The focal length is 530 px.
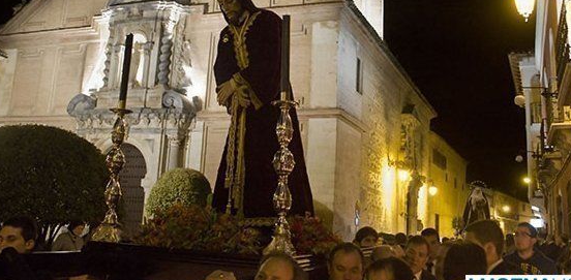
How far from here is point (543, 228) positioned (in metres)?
26.7

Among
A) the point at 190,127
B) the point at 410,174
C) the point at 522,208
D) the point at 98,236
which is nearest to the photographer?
the point at 98,236

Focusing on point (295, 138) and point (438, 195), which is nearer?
point (295, 138)

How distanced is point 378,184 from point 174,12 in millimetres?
10569

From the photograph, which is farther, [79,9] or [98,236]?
[79,9]

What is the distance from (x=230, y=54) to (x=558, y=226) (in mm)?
16348

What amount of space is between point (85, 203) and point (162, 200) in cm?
472

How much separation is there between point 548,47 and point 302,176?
1731 centimetres

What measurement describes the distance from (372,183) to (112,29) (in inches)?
459

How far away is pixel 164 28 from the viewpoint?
19007 millimetres

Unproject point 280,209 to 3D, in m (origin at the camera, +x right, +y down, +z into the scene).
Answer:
(-0.03, 0.50, 3.85)

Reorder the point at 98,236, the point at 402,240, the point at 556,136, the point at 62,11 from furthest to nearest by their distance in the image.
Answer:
the point at 62,11 → the point at 556,136 → the point at 402,240 → the point at 98,236

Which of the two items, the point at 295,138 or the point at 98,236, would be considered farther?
the point at 295,138

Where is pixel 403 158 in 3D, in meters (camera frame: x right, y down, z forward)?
(5.67, 0.89, 25.88)

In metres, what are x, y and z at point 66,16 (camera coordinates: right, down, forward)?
(-8.90, -5.05, 21.45)

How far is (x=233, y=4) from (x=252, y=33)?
1.21 feet

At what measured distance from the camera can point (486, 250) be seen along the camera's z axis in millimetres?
4446

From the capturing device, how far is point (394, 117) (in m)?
25.6

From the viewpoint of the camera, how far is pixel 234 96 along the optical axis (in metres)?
5.02

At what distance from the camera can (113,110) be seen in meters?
4.60

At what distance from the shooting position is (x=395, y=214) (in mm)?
24603

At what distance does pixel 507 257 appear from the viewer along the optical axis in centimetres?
655

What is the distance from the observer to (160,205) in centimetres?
1542
